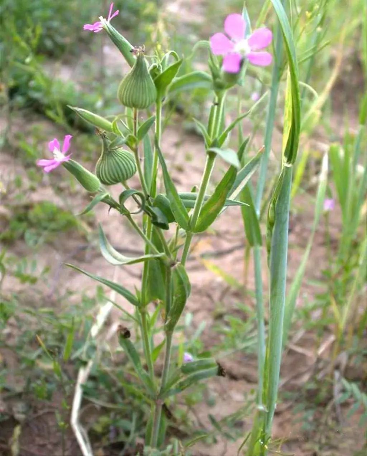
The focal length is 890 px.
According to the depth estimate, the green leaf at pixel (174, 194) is 34.0 centimeters from the camera.
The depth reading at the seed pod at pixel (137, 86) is 31.3 centimeters.
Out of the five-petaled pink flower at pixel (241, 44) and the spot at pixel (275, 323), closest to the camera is the five-petaled pink flower at pixel (241, 44).
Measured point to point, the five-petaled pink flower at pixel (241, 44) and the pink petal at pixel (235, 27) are 0.8 centimeters apart.
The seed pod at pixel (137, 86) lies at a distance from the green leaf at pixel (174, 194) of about 4.7 centimeters.
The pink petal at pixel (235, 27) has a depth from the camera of 30.0 centimeters.
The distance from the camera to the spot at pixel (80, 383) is 46.1 centimeters.
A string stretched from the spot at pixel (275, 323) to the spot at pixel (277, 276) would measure 2.0 centimeters.
